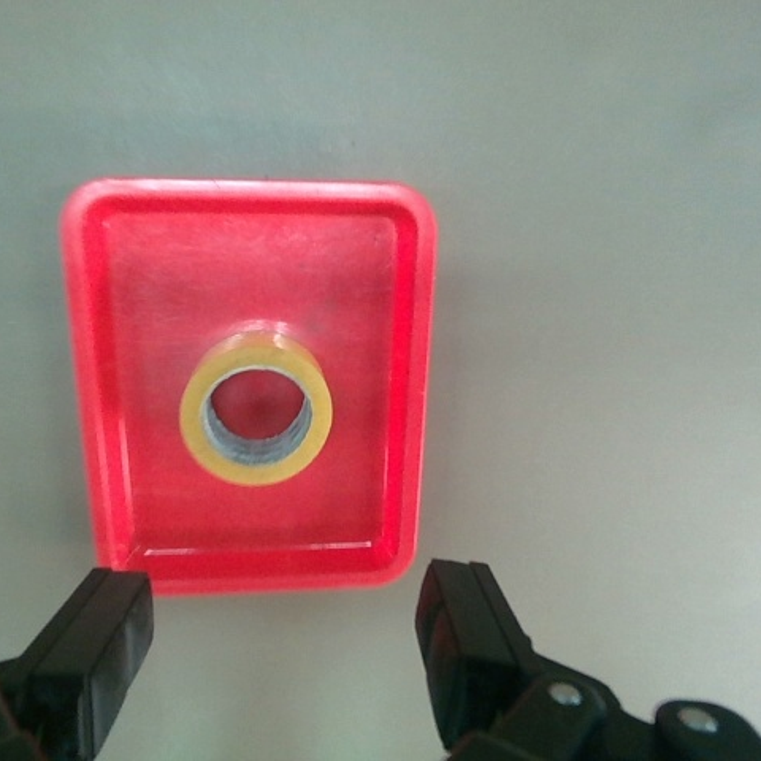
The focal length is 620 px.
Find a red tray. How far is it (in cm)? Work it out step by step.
Location: (270, 289)
Edges: (248, 181), (248, 590)
Apparent size = 590 - 181 = 409 px
Actual size: about 33.1 cm
Distance = focal length * actual size / apparent size = 620 * 33.1 / 409 = 50.2 cm
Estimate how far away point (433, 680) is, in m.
0.174
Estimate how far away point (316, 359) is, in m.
0.500
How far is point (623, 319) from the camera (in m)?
0.512
